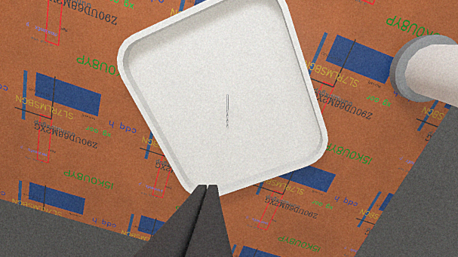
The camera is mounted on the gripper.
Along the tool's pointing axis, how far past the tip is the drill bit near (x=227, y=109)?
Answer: 0.275 m
